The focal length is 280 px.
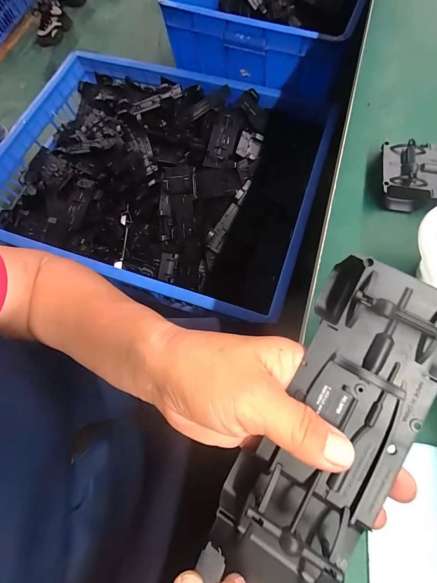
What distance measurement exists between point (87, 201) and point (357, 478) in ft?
2.483

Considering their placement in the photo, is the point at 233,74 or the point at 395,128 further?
the point at 233,74

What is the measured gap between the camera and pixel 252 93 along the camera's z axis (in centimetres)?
71.8

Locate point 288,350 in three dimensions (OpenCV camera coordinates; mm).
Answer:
(41, 32, 161)

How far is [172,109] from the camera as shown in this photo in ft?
2.581

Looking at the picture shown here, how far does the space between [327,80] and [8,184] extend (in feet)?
3.017

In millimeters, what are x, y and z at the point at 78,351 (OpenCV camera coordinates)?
(-111, 46, 244)

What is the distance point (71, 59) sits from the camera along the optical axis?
2.807ft

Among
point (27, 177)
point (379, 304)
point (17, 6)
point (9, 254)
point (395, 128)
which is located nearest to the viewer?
point (379, 304)

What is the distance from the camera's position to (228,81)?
0.740m

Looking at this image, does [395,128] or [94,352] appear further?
[395,128]

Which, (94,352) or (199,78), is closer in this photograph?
(94,352)

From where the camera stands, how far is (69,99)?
0.877m

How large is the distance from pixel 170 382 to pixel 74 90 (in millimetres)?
1067

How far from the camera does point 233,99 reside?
2.468 feet

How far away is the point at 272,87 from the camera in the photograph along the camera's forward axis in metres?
0.714

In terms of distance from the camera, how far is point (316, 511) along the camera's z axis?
0.534 ft

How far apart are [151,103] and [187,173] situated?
0.275 m

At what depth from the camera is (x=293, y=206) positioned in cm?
64.8

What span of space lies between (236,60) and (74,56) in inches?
20.86

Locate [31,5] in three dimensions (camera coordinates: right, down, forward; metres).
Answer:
(-1.045, -1.622, 1.535)

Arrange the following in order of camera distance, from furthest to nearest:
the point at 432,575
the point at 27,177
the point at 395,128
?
the point at 27,177 > the point at 395,128 > the point at 432,575

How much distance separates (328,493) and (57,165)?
2.981 feet
